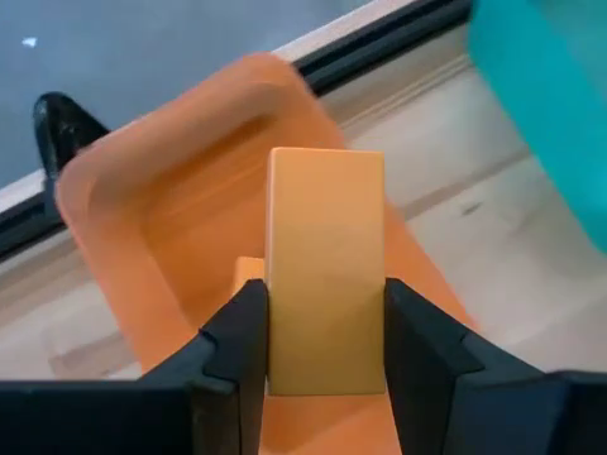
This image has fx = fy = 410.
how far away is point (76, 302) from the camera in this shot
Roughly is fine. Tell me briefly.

Roughly 24 centimeters from the viewpoint.

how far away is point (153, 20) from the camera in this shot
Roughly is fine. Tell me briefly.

Roughly 115 centimeters from the viewpoint.

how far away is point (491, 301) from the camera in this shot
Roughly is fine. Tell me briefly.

Roughly 23 centimeters from the viewpoint.

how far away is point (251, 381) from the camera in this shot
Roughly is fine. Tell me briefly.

Roughly 8 centimeters from the viewpoint.

